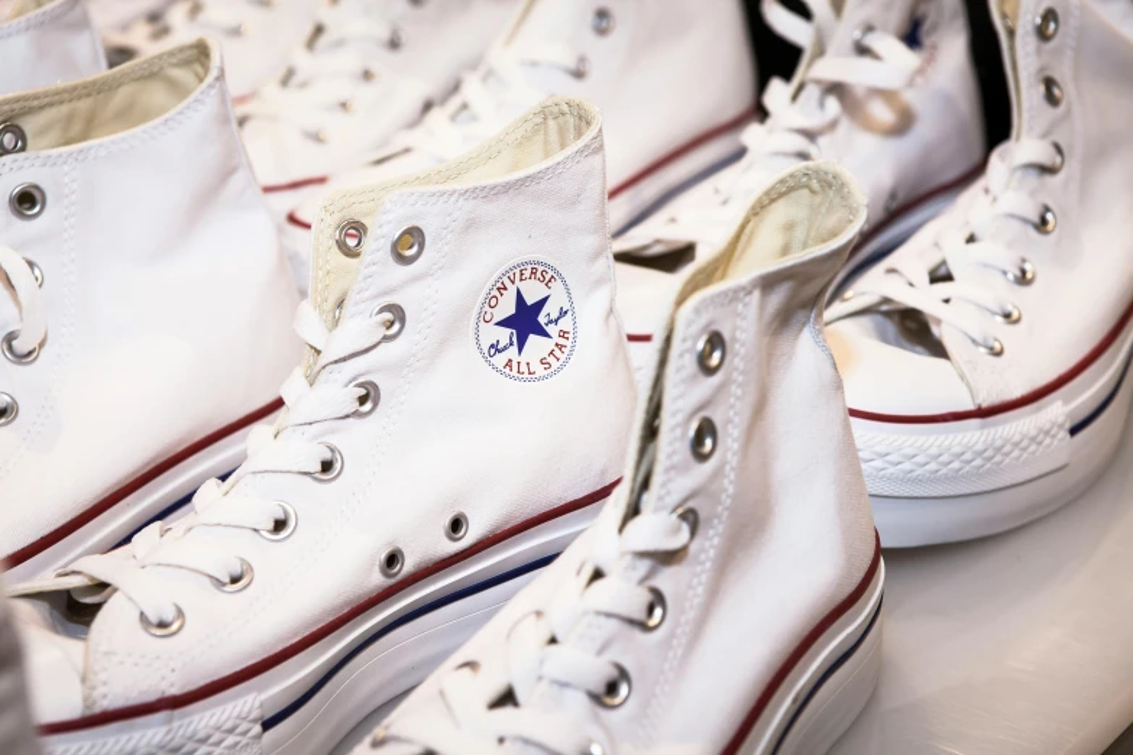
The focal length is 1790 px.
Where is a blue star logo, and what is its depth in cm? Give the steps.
Position in the image: (525, 318)
Edge pixels: (520, 355), (521, 289)
Apparent size = sqrt((521 - 520)^2 + (355 - 289)^2) = 66 px
Actual size: about 2.2 cm
Depth = focal length * actual size / apparent size = 1790 * 2.2 / 66 = 59.7 cm
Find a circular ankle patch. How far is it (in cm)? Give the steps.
Position in the image: (525, 321)
Edge pixels: (521, 379), (531, 259)
Apparent size = sqrt((531 - 521)^2 + (379 - 259)^2) = 120 px
Actual size: about 4.1 cm
Depth = focal length * actual size / apparent size = 1790 * 4.1 / 120 = 61.2 cm
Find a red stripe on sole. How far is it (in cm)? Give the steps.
Position in the image: (321, 631)
Edge pixels: (44, 735), (617, 483)
Apparent size = sqrt((617 - 44)^2 + (735 - 483)^2) = 626 px
Actual size: about 19.9 cm
Depth = focal length * actual size / apparent size = 1790 * 19.9 / 626 = 56.9 cm
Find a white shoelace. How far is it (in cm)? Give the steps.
Position in the image: (227, 493)
Edge pixels: (103, 600), (389, 320)
Apparent size = sqrt((389 - 103)^2 + (600 - 320)^2) = 400 px
Actual size: about 13.2 cm
Depth = focal length * actual size / apparent size = 1790 * 13.2 / 400 = 59.1 cm
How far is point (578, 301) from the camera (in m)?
0.615
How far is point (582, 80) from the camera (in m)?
0.825
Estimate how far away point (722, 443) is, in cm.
53.6
